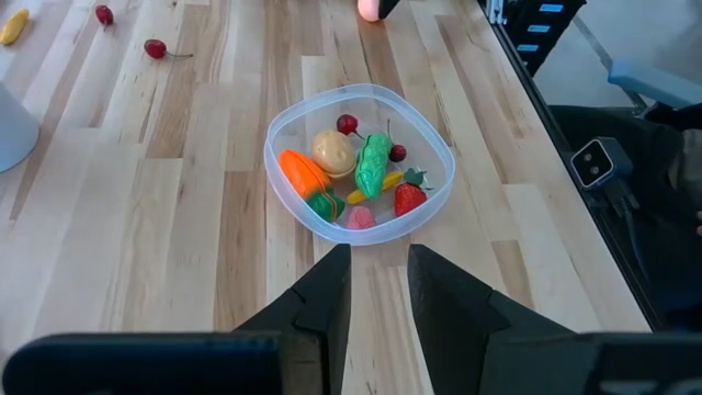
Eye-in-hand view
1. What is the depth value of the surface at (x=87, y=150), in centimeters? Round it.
Estimated at 37 cm.
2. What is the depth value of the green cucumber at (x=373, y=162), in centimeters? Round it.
Estimated at 35 cm.
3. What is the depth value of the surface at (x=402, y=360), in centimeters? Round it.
Estimated at 30 cm.
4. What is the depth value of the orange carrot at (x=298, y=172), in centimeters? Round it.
Estimated at 34 cm.
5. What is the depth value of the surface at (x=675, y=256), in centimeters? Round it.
Estimated at 38 cm.
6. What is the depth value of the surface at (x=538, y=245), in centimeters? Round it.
Estimated at 38 cm.
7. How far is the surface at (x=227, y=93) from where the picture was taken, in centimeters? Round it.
It's 44 cm away.
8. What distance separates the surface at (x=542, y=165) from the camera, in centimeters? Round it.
44 cm from the camera.
